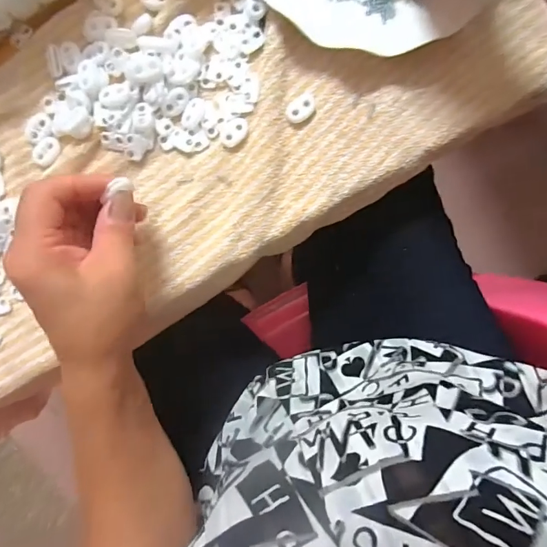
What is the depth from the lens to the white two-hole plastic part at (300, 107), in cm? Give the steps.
Opposite edges: (287, 120), (315, 100)
Real size across the view ≈ 2.5 cm
Size in the image = √((315 - 287)² + (120 - 100)²) = 34 px
Focal length ≈ 410 px
Depth = focal length · real size / size in the image = 410 · 2.5 / 34 = 30.1 cm
